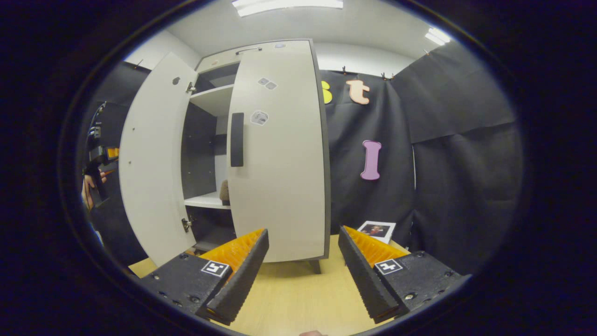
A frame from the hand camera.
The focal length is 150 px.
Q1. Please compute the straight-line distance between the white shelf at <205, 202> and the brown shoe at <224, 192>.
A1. 13 cm

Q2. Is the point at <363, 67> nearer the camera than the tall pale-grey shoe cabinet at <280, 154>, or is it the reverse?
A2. the tall pale-grey shoe cabinet at <280, 154>

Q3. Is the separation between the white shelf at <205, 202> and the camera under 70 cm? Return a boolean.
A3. true

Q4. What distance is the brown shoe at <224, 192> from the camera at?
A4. 37 cm

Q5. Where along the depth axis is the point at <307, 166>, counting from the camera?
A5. 38 cm

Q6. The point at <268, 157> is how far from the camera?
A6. 36 cm

